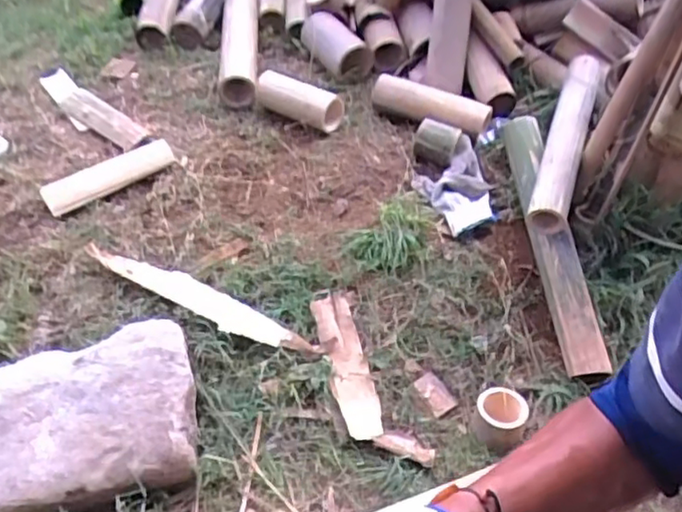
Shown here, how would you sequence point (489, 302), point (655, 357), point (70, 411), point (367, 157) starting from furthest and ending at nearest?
point (367, 157)
point (489, 302)
point (70, 411)
point (655, 357)

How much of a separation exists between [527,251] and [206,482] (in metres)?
0.55

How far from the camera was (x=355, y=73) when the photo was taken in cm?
114.5

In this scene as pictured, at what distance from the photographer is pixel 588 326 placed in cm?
83.8

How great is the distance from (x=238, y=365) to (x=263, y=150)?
385 mm

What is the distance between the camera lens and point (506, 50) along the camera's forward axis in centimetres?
110.7

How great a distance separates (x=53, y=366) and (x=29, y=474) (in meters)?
0.13

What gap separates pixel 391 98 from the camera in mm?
1062

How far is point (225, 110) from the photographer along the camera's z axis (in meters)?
1.14

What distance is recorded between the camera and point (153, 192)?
3.161 ft

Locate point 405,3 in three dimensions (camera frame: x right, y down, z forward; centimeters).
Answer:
(12.7, -49.9, 125.2)

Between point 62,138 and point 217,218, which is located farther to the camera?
point 62,138

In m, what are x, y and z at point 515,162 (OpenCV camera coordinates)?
(0.255, -0.136, 0.926)

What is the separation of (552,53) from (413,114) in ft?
0.92

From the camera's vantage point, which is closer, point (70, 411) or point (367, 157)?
point (70, 411)

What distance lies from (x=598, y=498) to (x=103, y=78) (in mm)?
1125

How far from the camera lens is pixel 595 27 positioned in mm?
1089

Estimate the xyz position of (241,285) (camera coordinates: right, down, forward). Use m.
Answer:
(-0.137, 0.040, 0.872)

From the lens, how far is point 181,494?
2.406 feet

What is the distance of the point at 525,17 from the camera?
3.825 ft

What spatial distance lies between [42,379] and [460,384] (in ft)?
1.69

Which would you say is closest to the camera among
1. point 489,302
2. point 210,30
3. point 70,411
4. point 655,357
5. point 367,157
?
point 655,357
